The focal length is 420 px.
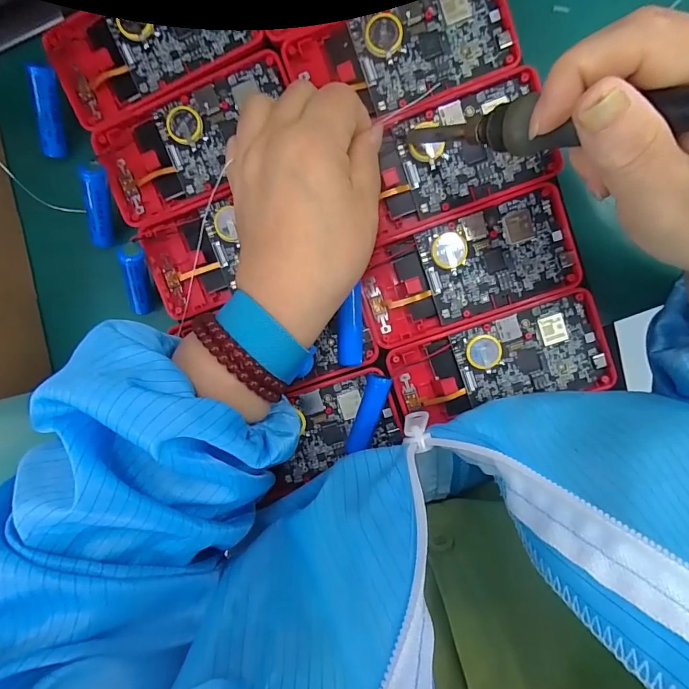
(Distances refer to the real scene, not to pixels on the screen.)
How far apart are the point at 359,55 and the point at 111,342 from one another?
8.06 inches

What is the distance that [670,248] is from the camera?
0.545ft

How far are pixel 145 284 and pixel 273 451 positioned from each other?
0.140 m

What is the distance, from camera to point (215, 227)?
0.836ft

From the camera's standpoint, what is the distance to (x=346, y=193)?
0.195 meters

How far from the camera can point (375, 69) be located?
238mm

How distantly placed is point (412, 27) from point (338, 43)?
0.042 m

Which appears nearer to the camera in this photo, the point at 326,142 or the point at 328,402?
the point at 326,142

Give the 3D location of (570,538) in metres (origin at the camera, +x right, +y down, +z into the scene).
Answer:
(0.066, 0.057, 0.122)

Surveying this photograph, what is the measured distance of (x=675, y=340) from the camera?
24.9 cm

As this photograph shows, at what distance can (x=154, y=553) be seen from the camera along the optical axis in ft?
0.634

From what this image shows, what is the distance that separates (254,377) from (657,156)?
172 millimetres

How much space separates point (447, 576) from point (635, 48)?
205 millimetres

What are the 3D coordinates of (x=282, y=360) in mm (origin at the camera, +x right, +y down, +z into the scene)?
(-30, 8, 202)

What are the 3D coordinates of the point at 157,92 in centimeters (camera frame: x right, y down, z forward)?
(-11.1, -15.0, 25.0)

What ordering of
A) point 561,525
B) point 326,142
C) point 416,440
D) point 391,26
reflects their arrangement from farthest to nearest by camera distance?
1. point 391,26
2. point 326,142
3. point 416,440
4. point 561,525

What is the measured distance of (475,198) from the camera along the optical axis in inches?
9.56

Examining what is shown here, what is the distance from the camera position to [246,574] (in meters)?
0.205

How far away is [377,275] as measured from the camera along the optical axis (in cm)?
25.4

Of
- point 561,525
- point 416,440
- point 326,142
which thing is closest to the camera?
point 561,525

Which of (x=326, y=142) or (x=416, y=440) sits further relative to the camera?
(x=326, y=142)

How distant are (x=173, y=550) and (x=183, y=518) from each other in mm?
24

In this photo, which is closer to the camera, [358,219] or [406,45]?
[358,219]
